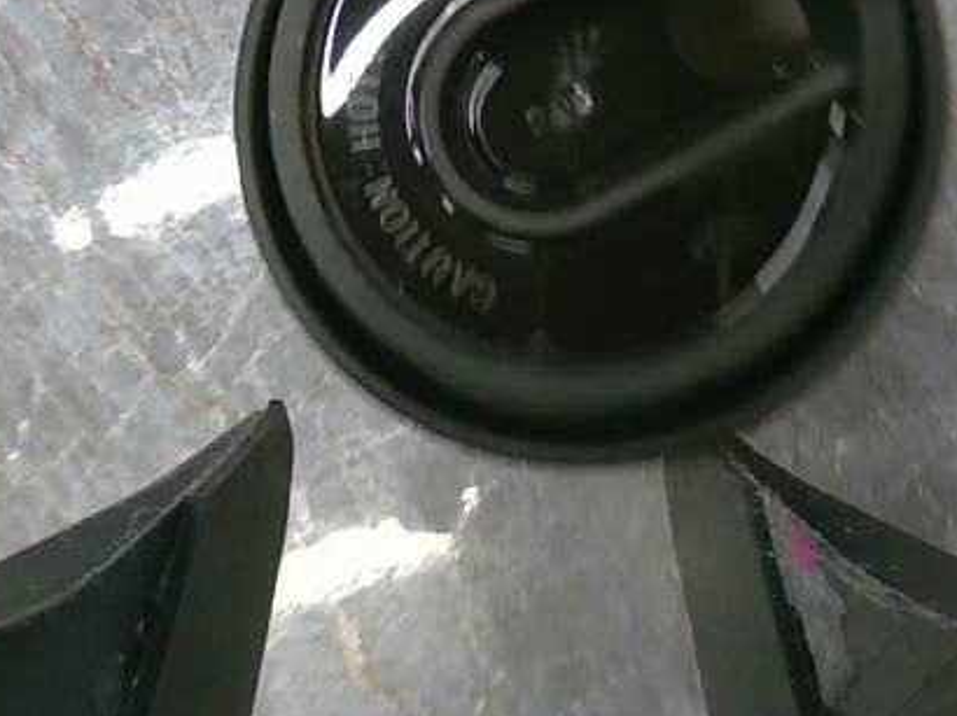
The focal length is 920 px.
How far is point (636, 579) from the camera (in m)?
0.205
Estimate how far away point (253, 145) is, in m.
0.114
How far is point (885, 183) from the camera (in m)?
0.104
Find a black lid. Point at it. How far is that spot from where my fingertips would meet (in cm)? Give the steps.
Where the fingertips would meet: at (476, 444), depth ≈ 14.9 cm
Black lid: at (594, 59), depth ≈ 10.6 cm
Ahead = object depth − fingertip depth = 10.6 − 14.9 = -4.3 cm
Right of the fingertips ≈ 1.4 cm
Down from the fingertips ≈ -5.1 cm
Straight-line distance = √(ahead² + right² + down²) = √((-4.3)² + 1.4² + (-5.1)²) = 6.8 cm
